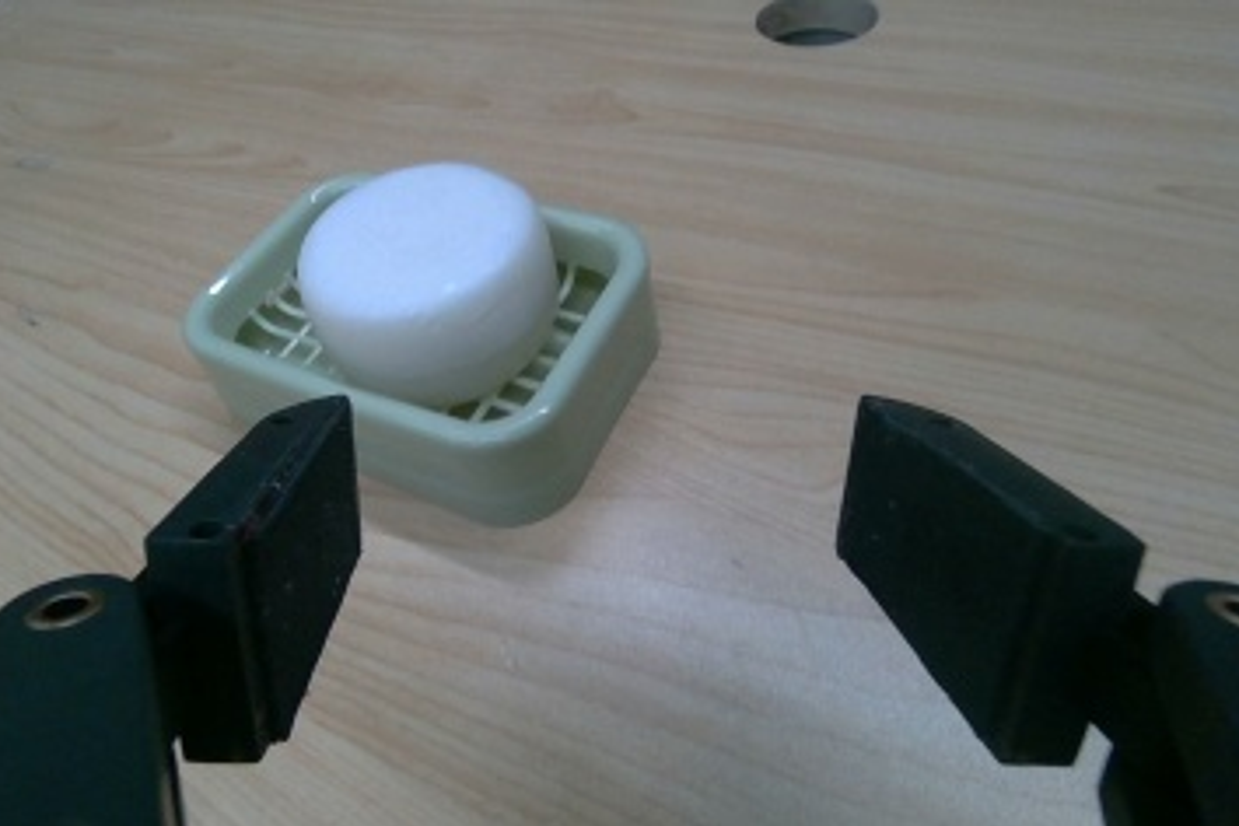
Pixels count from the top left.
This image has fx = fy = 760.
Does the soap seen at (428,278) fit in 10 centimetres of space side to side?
Yep
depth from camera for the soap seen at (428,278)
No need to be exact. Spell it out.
Eighteen centimetres
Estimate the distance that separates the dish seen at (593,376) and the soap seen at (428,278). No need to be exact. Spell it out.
Five centimetres
